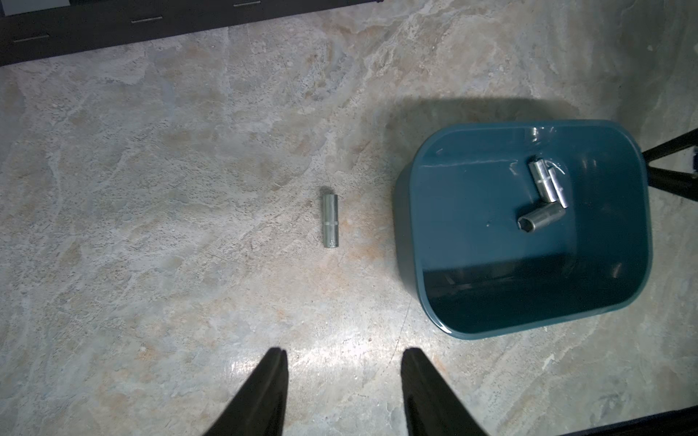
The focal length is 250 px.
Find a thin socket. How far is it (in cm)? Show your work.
Pixel: (331, 212)
Opposite edges: (329, 194), (331, 247)
Size in the image = √((331 − 329)² + (247 − 194)²) = 53 px
Physical size ≈ 4.7 cm
Distance from the camera = focal length × physical size ÷ size in the image = 250 × 4.7 ÷ 53 = 22.2 cm
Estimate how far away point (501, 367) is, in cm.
27.5
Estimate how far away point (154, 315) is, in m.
0.21
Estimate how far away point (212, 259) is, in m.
0.22
